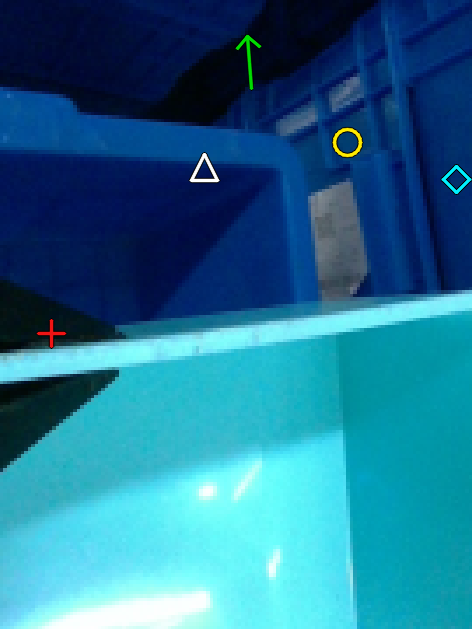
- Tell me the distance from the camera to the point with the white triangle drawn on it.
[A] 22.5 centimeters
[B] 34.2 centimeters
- [A] 22.5 centimeters
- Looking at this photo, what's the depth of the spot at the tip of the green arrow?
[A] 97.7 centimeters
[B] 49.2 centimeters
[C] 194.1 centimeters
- [B] 49.2 centimeters
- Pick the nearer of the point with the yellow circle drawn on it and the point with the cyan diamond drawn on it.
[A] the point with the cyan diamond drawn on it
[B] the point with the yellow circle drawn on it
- [A] the point with the cyan diamond drawn on it
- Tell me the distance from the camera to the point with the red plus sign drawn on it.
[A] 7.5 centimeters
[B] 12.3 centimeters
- [A] 7.5 centimeters
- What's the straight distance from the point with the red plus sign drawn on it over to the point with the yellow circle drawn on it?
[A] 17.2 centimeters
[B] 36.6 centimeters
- [B] 36.6 centimeters
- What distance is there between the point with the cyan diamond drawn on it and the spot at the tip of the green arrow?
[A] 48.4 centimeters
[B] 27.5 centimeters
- [B] 27.5 centimeters
